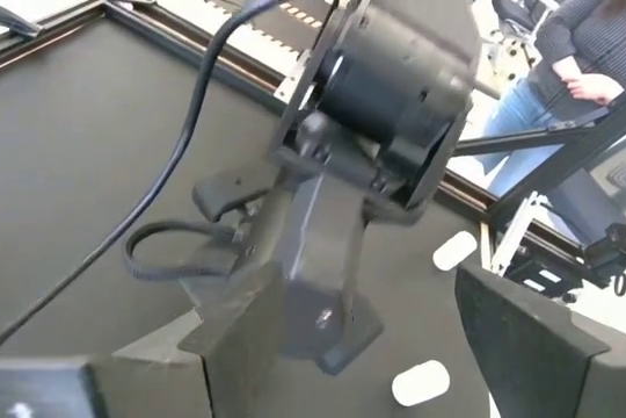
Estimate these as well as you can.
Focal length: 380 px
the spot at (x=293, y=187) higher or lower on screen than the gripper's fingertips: Higher.
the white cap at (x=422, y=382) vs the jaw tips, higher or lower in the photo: Lower.
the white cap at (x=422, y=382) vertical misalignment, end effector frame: Down: 24 centimeters.
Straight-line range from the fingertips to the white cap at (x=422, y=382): 32 centimeters.
